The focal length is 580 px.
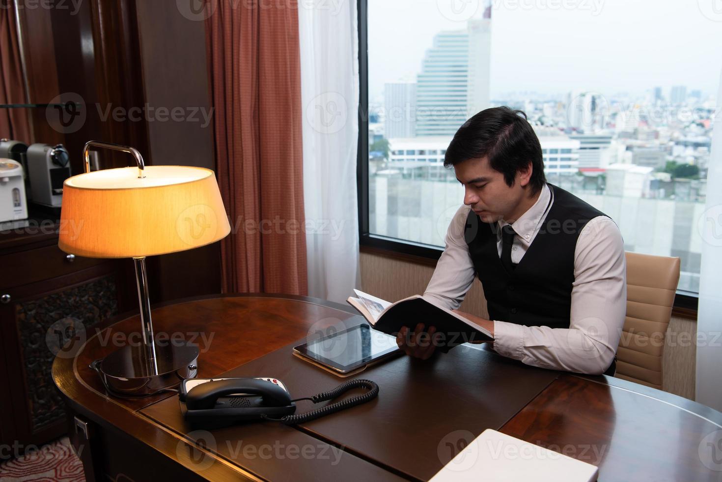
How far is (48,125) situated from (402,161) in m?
1.70

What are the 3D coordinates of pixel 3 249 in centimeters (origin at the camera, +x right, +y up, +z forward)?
(-134, -3, 218)

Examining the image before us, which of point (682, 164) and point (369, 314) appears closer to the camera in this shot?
point (369, 314)

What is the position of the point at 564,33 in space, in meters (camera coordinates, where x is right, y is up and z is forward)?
(0.82, 0.83, 2.34)

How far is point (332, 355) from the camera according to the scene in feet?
4.83

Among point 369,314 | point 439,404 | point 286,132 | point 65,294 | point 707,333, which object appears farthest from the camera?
point 286,132

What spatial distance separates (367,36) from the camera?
2926 mm

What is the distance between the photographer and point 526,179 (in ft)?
5.45

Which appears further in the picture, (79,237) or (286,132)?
(286,132)

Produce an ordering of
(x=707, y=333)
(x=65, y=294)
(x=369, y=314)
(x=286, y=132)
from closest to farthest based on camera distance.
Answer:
(x=369, y=314) → (x=707, y=333) → (x=65, y=294) → (x=286, y=132)

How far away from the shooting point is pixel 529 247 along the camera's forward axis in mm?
1661

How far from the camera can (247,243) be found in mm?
2965

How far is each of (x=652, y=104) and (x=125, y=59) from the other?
2162 mm

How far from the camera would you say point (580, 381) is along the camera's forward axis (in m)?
1.34

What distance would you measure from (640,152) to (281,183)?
1608 millimetres

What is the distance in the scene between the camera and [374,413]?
47.9 inches

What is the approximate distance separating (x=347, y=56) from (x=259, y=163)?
0.69 meters

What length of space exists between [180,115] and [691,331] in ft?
7.53

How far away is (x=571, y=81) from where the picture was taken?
2.36m

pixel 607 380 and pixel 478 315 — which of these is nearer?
pixel 607 380

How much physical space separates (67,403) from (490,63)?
6.82 feet

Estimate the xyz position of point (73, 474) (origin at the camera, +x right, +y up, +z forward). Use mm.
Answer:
(-1115, -904, 2258)

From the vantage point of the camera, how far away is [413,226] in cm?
292
